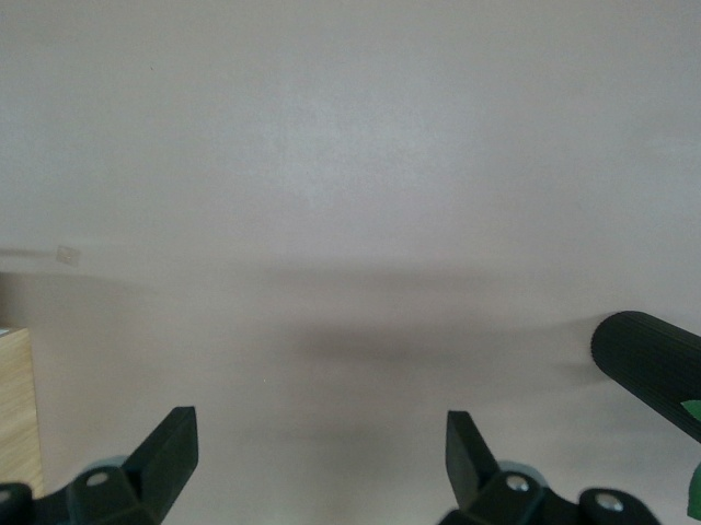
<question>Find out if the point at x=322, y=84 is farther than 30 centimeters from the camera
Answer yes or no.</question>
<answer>yes</answer>
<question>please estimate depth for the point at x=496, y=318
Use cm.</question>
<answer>55.0 centimeters</answer>
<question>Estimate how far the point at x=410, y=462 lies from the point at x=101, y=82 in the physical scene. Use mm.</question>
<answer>631 millimeters</answer>
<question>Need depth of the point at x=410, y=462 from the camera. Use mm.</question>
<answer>582 millimeters</answer>
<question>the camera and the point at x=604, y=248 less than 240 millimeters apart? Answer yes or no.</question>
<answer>no</answer>
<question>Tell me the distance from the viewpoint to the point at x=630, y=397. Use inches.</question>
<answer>22.3 inches</answer>
